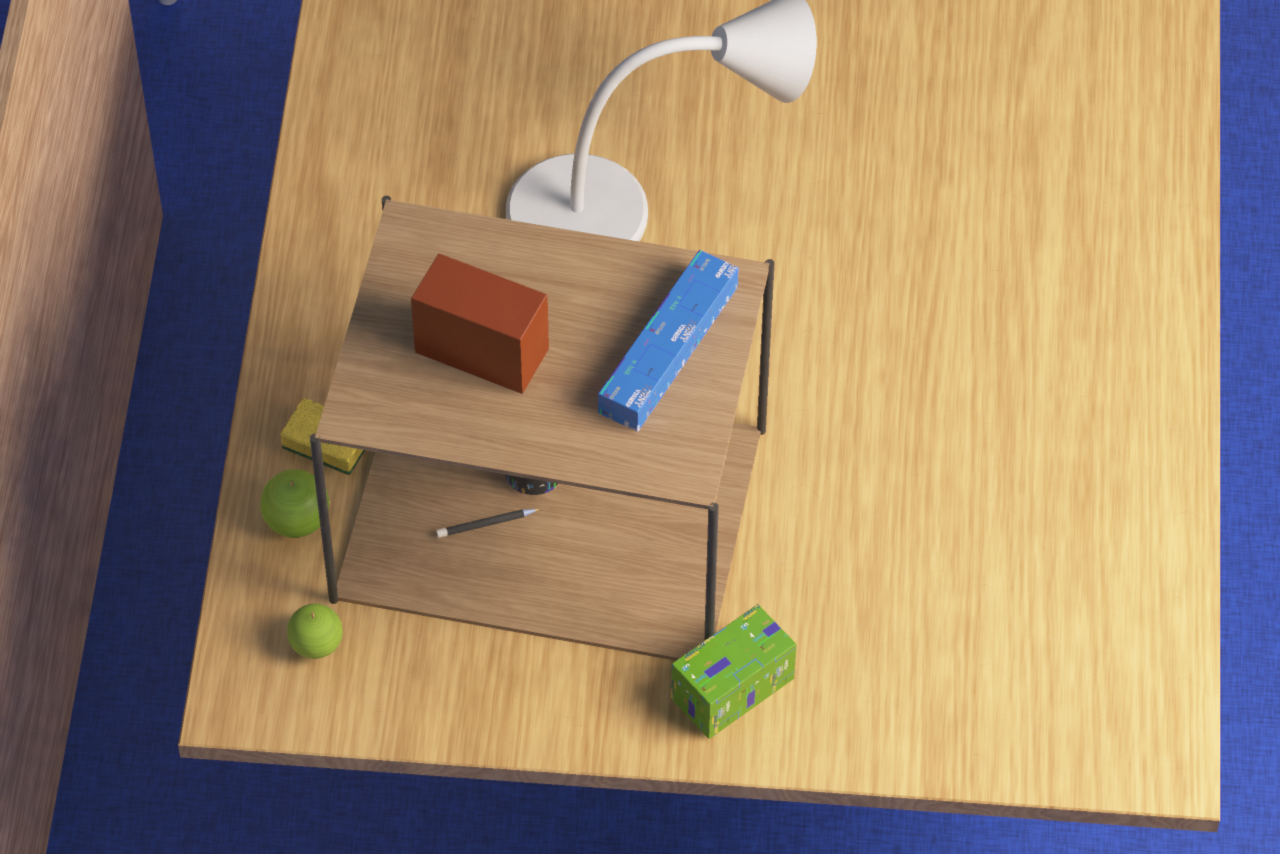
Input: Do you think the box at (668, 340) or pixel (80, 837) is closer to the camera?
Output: The box at (668, 340) is the nearer one.
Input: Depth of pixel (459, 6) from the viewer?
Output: It's roughly 4.85 m from the lens.
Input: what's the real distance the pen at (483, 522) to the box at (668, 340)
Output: I'd say 0.40 m.
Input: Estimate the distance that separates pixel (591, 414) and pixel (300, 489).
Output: About 0.41 m apart.
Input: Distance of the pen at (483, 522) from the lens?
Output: About 4.42 m from the camera.
